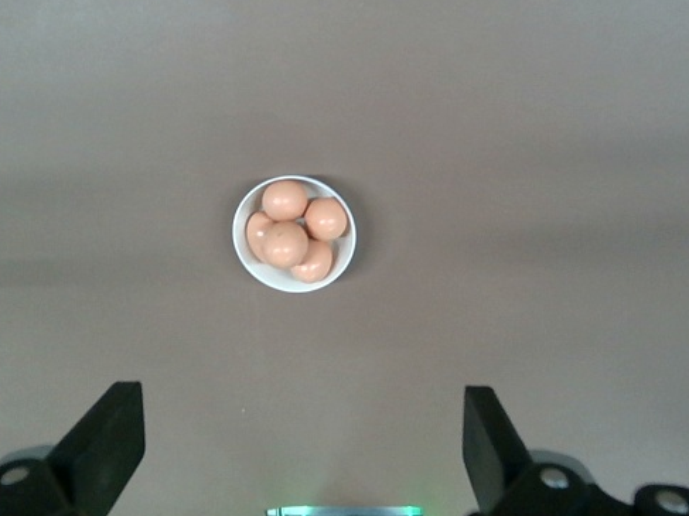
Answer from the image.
Question: How wide is the egg at (327, 217), for grasping purposes?
Answer: 0.041 m

Question: Tell me how far into the scene the bowl sits, measured from the camera.
Answer: 0.548 m

